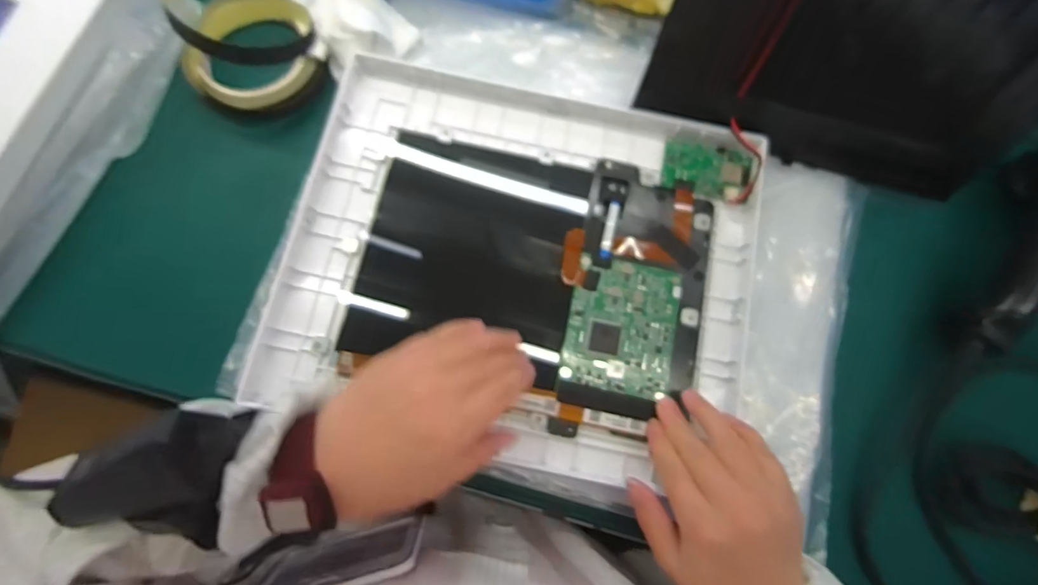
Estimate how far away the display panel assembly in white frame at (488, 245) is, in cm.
33.6
